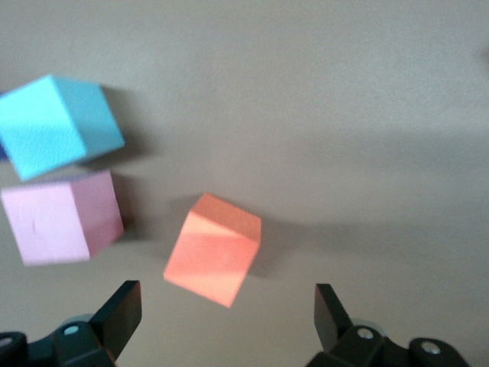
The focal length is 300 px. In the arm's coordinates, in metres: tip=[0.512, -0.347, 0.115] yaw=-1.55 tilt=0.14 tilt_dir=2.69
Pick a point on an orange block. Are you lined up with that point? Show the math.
Orange block: pixel (218, 242)
Going straight down, the gripper lands at: (238, 249)
Offset right in the image ≈ -0.016 m
Offset up in the image ≈ 0.005 m
Image right, in the arm's axes = (cos(yaw), sin(yaw)) = (cos(-1.55), sin(-1.55)) = (0.021, -1.000)
Image up, in the arm's axes = (-sin(yaw), cos(yaw)) = (1.000, 0.021)
Move = offset right × image right + offset up × image up = -0.016 × (0.021, -1.000) + 0.005 × (1.000, 0.021) = (0.005, 0.016) m
Target = tip + move = (0.512, -0.347) + (0.005, 0.016) = (0.517, -0.331) m
Distance to move = √(0.005² + 0.016²) = 0.017 m
Lined up (within 0.02 m)? 0.017 < 0.02, so yes
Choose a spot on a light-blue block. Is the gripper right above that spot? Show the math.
Light-blue block: pixel (58, 122)
Going straight down, the gripper lands at: (238, 249)
Offset right in the image ≈ -0.128 m
Offset up in the image ≈ 0.100 m
Image right, in the arm's axes = (cos(yaw), sin(yaw)) = (cos(-1.55), sin(-1.55)) = (0.021, -1.000)
Image up, in the arm's axes = (-sin(yaw), cos(yaw)) = (1.000, 0.021)
Move = offset right × image right + offset up × image up = -0.128 × (0.021, -1.000) + 0.100 × (1.000, 0.021) = (0.097, 0.130) m
Target = tip + move = (0.512, -0.347) + (0.097, 0.130) = (0.609, -0.217) m
Distance to move = √(0.097² + 0.130²) = 0.162 m
Lined up (within 0.02 m)? 0.162 ≥ 0.02, so no
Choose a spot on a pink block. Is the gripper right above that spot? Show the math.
Pink block: pixel (65, 221)
Going straight down, the gripper lands at: (238, 249)
Offset right in the image ≈ -0.139 m
Offset up in the image ≈ 0.023 m
Image right, in the arm's axes = (cos(yaw), sin(yaw)) = (cos(-1.55), sin(-1.55)) = (0.021, -1.000)
Image up, in the arm's axes = (-sin(yaw), cos(yaw)) = (1.000, 0.021)
Move = offset right × image right + offset up × image up = -0.139 × (0.021, -1.000) + 0.023 × (1.000, 0.021) = (0.020, 0.139) m
Target = tip + move = (0.512, -0.347) + (0.020, 0.139) = (0.532, -0.208) m
Distance to move = √(0.020² + 0.139²) = 0.140 m
Lined up (within 0.02 m)? 0.140 ≥ 0.02, so no
